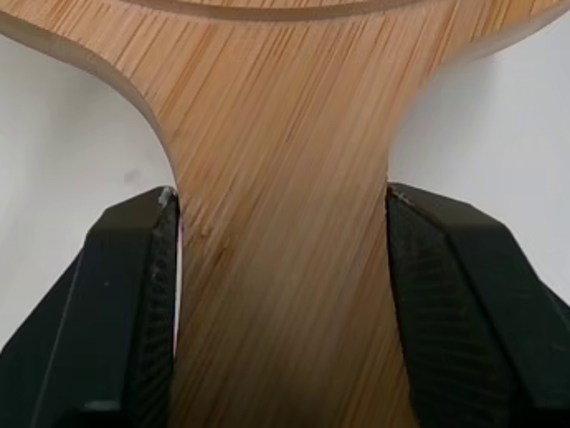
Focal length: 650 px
Query: Does the camera see the spot at pixel x=23, y=412 at a greater distance than the spot at pixel x=220, y=233?
(A) Yes
(B) No
Result: (B)
Query: Report the depth value at the spot at pixel x=370, y=218.
(A) 10 centimeters
(B) 18 centimeters
Result: (A)
Query: how far away is the spot at pixel x=379, y=50 from the spot at pixel x=370, y=218
[cm] Round it.
Result: 3 centimeters
Query: How far back from the lens is the spot at pixel x=379, y=50?
(A) 11 centimeters
(B) 23 centimeters
(C) 49 centimeters
Result: (A)
Query: From the spot at pixel x=23, y=412, how far is the spot at pixel x=326, y=40?
(A) 4 centimeters
(B) 7 centimeters
(C) 2 centimeters
Result: (B)
Query: I want to know how far the spot at pixel x=326, y=40 is from the camera.
(A) 11 centimeters
(B) 23 centimeters
Result: (A)
Query: camera to the spot at pixel x=342, y=103 distance pls
(A) 10 centimeters
(B) 7 centimeters
Result: (A)
